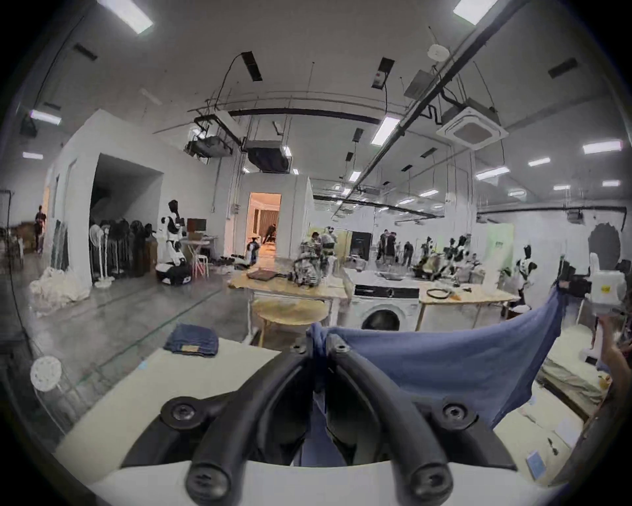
**Question:** How far away from the viewer does the surface at (195, 144) sit? Use a full sentence.
**Answer:** The distance between the lens and the surface at (195, 144) is 4.00 metres.

**Question:** Is the surface at (204, 338) or is the surface at (267, 190) the farther one from the camera? Use a full sentence.
**Answer:** Of the surface at (204, 338) and the surface at (267, 190), the more remote from the camera is the surface at (267, 190).

**Question:** Work out whether the surface at (450, 217) or the surface at (334, 115) is the more distant one. Use a full sentence.
**Answer:** Ranking the surface at (450, 217) and the surface at (334, 115) by depth, the farther comes out as the surface at (450, 217).

**Question:** The surface at (174, 218) — depth? Use a full sentence.
**Answer:** The camera sees the surface at (174, 218) at a depth of 2.76 metres.

**Question:** Estimate depth: the surface at (216, 161). Use a full sentence.
**Answer:** Looking through the camera, the surface at (216, 161) is about 5.18 metres away.

**Question:** For the log: distance between the surface at (267, 190) and the surface at (450, 217)? Use a full sentence.
**Answer:** The real-world distance between the surface at (267, 190) and the surface at (450, 217) is approximately 6.62 metres.

